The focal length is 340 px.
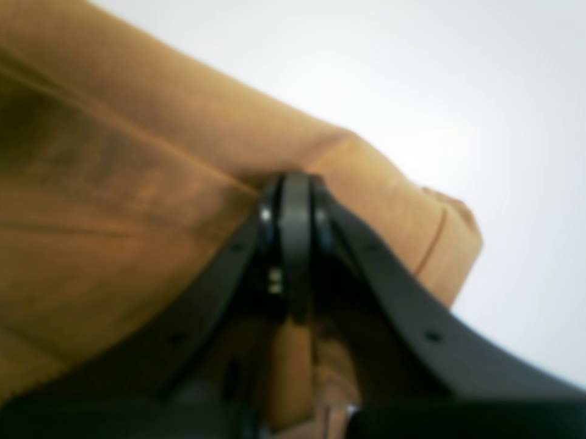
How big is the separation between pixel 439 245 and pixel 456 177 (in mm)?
40

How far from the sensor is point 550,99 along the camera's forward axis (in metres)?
0.170

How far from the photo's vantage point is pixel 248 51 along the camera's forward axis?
0.120m

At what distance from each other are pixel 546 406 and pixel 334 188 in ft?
0.311

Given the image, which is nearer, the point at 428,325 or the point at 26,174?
the point at 428,325

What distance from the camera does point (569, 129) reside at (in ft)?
0.576

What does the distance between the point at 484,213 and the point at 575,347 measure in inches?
4.42

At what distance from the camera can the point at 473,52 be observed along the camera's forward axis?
15.3 centimetres

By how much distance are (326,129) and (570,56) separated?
0.505ft

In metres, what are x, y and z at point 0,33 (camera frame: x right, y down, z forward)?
(-0.084, -0.053, 0.097)

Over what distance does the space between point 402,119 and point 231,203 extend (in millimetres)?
83

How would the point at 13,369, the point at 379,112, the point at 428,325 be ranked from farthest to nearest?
the point at 379,112
the point at 13,369
the point at 428,325

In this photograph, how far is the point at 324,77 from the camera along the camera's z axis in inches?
5.14

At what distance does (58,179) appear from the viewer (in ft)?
0.340

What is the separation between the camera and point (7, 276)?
0.324 ft

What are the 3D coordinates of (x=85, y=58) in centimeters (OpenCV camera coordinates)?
(-6.3, -4.9, 10.3)

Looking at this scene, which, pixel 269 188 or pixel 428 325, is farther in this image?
pixel 269 188

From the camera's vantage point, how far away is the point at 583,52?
176 mm

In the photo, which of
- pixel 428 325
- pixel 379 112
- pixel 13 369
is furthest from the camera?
pixel 379 112

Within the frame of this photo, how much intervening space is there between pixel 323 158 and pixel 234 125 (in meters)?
0.034

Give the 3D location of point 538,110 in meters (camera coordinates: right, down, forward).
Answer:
(0.126, -0.056, 0.168)

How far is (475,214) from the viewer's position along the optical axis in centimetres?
15.8

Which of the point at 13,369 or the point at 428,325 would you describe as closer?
the point at 428,325
